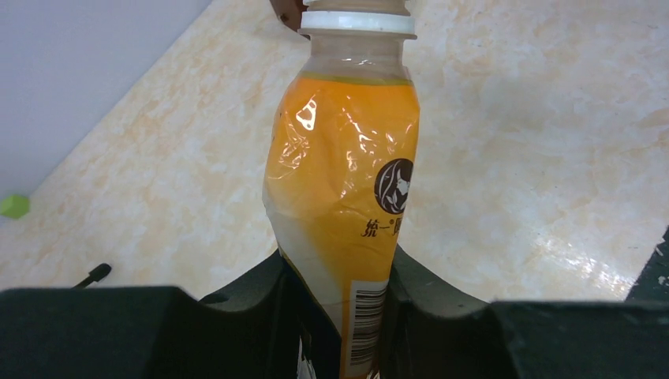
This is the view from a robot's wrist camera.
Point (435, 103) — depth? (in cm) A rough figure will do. 37
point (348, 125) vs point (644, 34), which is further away point (644, 34)
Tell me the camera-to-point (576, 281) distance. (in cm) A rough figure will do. 26
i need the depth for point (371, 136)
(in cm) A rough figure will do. 8
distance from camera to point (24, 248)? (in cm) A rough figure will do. 50
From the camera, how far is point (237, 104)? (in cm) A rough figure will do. 47
